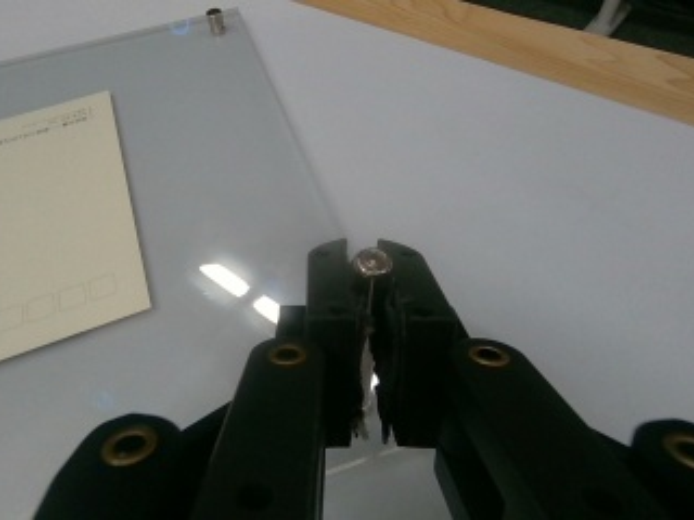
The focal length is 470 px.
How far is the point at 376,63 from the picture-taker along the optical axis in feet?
0.770

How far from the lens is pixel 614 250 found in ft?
0.541

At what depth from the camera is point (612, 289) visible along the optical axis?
156 millimetres

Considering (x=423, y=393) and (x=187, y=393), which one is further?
(x=187, y=393)

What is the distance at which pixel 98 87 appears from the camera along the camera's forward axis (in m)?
0.230

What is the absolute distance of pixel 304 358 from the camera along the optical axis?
7.2 centimetres

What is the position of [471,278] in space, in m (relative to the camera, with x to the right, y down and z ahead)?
(0.041, 0.006, 0.159)

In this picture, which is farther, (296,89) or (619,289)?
(296,89)

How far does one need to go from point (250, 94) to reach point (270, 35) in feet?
0.177

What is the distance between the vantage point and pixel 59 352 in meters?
0.144

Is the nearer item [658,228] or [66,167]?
[658,228]

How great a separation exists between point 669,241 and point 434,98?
0.109 meters

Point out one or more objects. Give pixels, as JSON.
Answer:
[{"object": "small round-headed metal stud", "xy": [369, 258]}]

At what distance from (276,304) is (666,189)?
149mm

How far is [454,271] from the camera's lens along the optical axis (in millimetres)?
161

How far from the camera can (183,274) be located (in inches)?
6.35

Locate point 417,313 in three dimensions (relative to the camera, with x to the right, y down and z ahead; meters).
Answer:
(0.012, 0.009, 0.081)

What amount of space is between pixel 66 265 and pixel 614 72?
28.1 cm
